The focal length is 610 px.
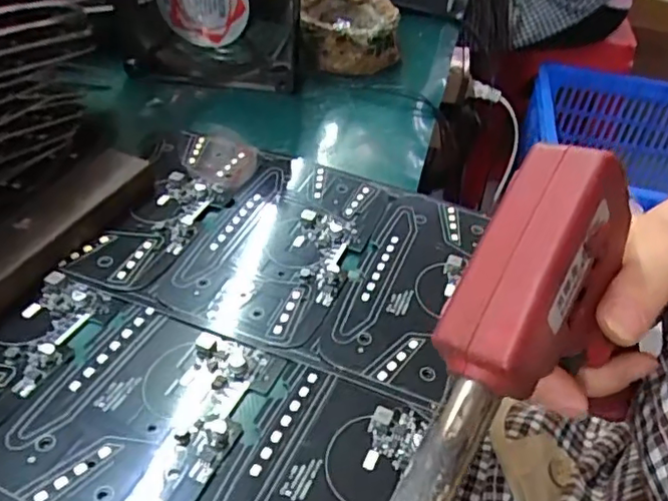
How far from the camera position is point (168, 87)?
0.428 m

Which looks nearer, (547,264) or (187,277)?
(547,264)

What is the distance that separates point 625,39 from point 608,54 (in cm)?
6.0

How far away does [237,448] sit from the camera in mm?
226

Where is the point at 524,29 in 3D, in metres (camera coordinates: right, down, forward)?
(0.400, -0.466, 1.251)

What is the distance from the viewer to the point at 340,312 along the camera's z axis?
0.279 meters

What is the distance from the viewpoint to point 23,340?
0.848ft

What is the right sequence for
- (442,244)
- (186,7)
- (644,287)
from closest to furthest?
(644,287)
(442,244)
(186,7)

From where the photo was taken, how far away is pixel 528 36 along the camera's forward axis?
125.6 cm

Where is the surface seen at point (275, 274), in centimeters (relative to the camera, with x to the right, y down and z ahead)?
(-2.8, 1.1, 29.2)

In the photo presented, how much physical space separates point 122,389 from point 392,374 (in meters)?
0.107

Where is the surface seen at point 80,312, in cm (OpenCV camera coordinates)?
(-11.0, 2.7, 27.0)

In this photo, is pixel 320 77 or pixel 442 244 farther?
pixel 320 77

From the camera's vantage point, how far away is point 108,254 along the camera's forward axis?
29.6 cm

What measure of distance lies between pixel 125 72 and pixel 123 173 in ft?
0.428

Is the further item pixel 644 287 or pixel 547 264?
pixel 644 287

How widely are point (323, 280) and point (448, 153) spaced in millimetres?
412

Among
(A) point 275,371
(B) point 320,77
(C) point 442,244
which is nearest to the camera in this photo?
(A) point 275,371

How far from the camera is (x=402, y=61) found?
486mm

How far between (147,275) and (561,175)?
0.192m

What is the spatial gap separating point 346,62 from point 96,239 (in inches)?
9.41

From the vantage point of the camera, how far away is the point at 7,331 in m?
0.260

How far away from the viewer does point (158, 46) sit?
0.429 m
